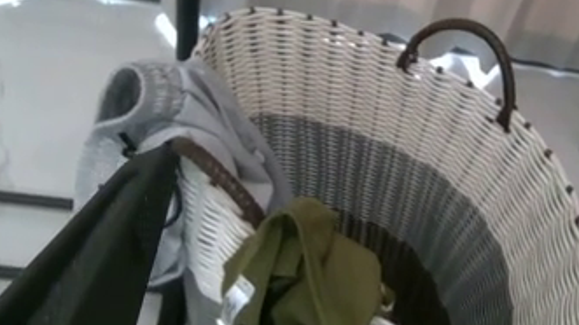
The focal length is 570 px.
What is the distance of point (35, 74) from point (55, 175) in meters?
0.302

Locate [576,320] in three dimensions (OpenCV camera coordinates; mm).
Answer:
(247, 137, 463)

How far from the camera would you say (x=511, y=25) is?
1.382 meters

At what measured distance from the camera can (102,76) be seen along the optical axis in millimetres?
1268

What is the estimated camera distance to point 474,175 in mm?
652

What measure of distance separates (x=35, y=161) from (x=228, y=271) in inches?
30.70

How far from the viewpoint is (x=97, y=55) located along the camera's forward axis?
131.9 cm

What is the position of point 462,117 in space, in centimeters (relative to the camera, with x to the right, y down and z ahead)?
(19.8, -5.1, 63.2)

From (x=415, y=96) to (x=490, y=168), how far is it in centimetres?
12.1

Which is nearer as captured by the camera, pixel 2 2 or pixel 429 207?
pixel 429 207

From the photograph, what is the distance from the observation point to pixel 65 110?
1179mm

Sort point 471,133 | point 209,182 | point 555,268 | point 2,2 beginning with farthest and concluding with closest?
1. point 2,2
2. point 471,133
3. point 555,268
4. point 209,182

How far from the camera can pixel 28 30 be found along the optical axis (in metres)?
1.349

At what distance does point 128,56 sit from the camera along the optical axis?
1330 millimetres

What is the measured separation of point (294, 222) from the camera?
1.238ft

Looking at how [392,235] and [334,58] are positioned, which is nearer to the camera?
[334,58]

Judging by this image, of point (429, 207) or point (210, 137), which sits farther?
point (429, 207)

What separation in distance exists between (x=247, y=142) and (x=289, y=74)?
0.703 ft

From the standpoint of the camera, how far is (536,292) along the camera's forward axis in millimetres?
549

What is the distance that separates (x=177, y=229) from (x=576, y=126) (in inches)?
48.65

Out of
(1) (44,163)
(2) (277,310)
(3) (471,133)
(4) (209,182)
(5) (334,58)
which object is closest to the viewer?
(2) (277,310)

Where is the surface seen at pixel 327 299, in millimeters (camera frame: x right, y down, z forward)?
(25, 88, 362)

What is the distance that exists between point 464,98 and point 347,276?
325mm
